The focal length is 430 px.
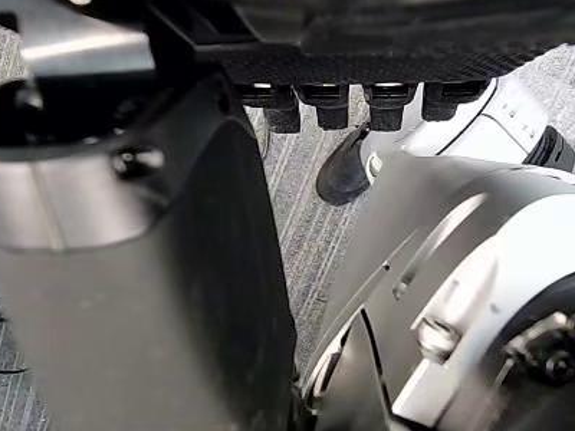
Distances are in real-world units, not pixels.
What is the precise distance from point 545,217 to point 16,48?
2.494 ft

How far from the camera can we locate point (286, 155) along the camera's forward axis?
61.3cm

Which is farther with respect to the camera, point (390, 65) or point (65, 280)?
point (390, 65)

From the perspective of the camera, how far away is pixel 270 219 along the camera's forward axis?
0.229 ft

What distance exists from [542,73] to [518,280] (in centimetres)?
52.6

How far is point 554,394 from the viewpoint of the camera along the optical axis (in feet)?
0.255

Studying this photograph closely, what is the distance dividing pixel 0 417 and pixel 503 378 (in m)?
0.954

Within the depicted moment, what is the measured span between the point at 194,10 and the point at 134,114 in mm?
15

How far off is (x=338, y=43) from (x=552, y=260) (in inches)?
3.39

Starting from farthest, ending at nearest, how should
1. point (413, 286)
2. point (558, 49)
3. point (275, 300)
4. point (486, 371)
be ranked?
point (558, 49)
point (413, 286)
point (486, 371)
point (275, 300)

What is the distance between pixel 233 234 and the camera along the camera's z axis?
0.056 metres

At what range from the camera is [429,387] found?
99 millimetres

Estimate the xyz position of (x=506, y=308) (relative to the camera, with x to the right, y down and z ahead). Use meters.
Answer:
(0.053, 0.023, 0.100)

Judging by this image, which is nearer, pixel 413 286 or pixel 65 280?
pixel 65 280

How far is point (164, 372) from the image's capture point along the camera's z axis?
5.3cm

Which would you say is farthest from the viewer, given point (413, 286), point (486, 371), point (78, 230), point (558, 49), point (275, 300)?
point (558, 49)

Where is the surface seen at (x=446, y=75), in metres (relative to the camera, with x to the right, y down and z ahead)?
(0.035, -0.031, 0.092)

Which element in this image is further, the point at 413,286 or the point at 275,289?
the point at 413,286

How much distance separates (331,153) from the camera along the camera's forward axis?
598 millimetres

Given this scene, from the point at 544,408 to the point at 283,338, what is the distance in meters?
0.052

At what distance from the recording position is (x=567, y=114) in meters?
0.516

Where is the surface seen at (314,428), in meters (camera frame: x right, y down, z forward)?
(0.008, 0.060, 0.124)

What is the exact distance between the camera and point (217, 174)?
0.054 m
